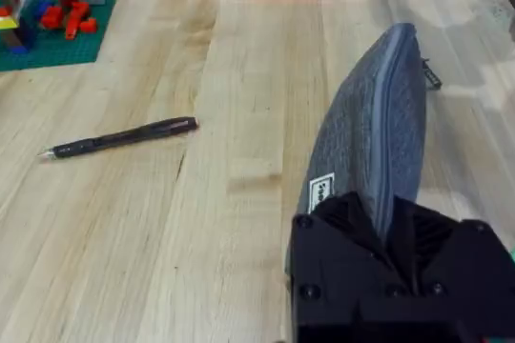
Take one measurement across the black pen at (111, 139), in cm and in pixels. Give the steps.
Physical span ≈ 14.9 cm
Edges: (38, 155), (197, 121)
Span in pixels = sqrt((197 - 38)^2 + (155 - 121)^2) = 163 px
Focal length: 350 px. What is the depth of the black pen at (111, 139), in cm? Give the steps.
Depth = focal length * physical span / span in pixels = 350 * 14.9 / 163 = 32.0 cm
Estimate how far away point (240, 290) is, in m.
0.241
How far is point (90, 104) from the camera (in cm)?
36.0
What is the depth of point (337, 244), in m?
0.124
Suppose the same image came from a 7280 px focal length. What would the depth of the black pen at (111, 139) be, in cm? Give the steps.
Depth = focal length * physical span / span in pixels = 7280 * 14.9 / 163 = 665.5 cm
